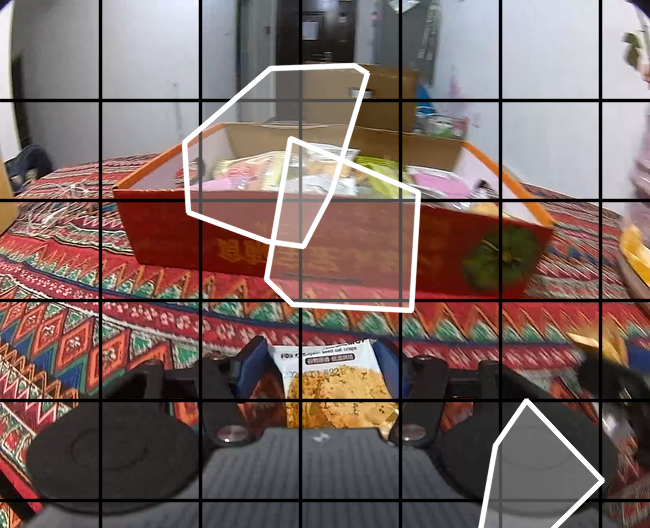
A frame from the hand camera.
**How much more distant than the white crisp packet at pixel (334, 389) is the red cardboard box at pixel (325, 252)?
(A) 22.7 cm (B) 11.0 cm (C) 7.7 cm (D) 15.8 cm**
(C) 7.7 cm

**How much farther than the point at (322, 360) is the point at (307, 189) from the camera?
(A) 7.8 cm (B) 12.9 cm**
(A) 7.8 cm

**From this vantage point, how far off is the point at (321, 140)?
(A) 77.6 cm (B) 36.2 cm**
(B) 36.2 cm

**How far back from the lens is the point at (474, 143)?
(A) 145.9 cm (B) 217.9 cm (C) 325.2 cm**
(A) 145.9 cm

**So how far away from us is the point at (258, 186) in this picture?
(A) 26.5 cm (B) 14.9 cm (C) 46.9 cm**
(A) 26.5 cm

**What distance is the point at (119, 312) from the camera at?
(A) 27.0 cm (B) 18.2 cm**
(B) 18.2 cm

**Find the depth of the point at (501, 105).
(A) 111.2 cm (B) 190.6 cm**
(A) 111.2 cm

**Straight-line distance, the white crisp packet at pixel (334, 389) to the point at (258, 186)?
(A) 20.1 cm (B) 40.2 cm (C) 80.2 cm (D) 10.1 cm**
(A) 20.1 cm

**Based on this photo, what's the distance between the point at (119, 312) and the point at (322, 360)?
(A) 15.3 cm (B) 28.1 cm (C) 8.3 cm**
(A) 15.3 cm

